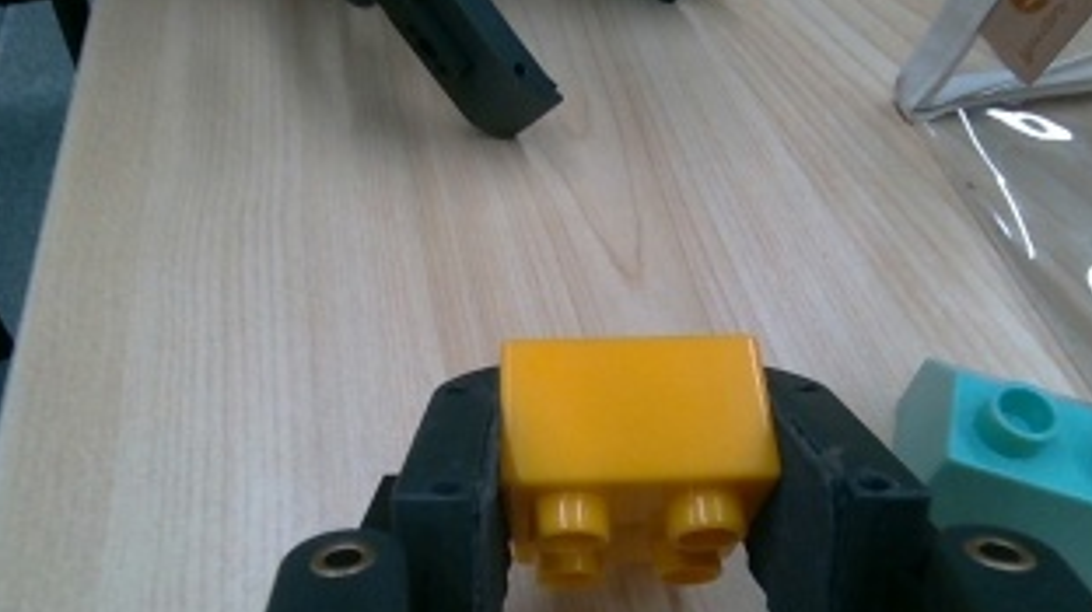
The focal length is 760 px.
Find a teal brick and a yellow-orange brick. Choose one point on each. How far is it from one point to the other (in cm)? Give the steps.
Teal brick: at (1058, 463), depth ≈ 10.3 cm
Yellow-orange brick: at (635, 435), depth ≈ 8.6 cm
Offset in the image plane ≈ 6.0 cm
Depth offset = 10.3 − 8.6 = 1.7 cm
Straight-line distance = √(offset in the image plane² + depth offset²) = √(6.0² + 1.7²) = 6.2 cm
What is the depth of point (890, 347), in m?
0.149
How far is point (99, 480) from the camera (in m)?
0.134
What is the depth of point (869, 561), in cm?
7.2
